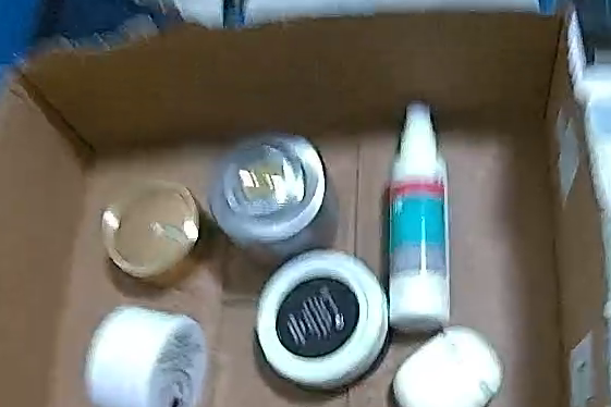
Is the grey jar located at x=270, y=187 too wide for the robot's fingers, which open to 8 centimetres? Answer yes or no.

no

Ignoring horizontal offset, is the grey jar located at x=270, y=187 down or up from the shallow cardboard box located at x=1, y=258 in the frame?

up

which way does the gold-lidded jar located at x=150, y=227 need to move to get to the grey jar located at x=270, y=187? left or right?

right

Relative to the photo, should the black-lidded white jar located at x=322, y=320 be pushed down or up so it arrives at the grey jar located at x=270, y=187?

up

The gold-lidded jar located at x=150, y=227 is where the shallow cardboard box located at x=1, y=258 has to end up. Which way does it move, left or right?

right

